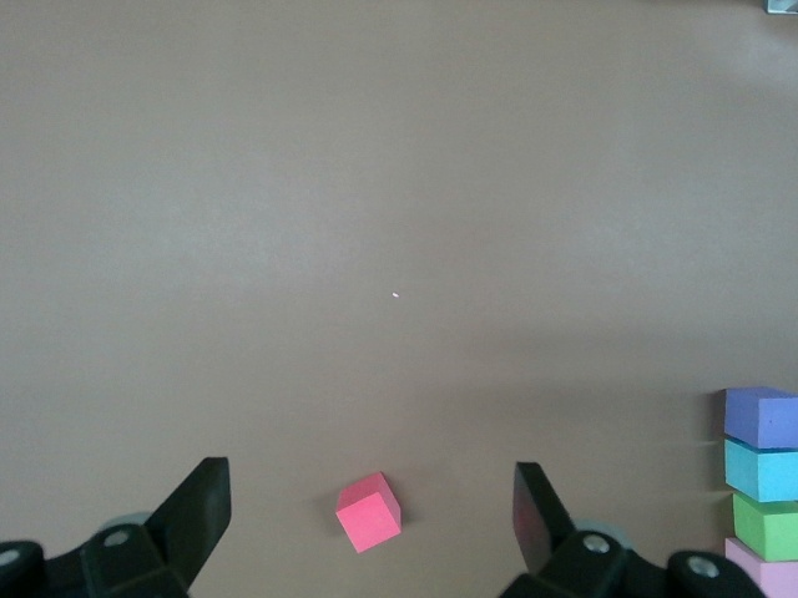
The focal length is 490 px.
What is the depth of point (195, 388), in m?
0.632
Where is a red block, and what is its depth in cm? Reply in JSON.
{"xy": [369, 512], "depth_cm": 58.6}
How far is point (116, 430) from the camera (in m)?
0.633
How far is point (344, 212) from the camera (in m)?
0.622
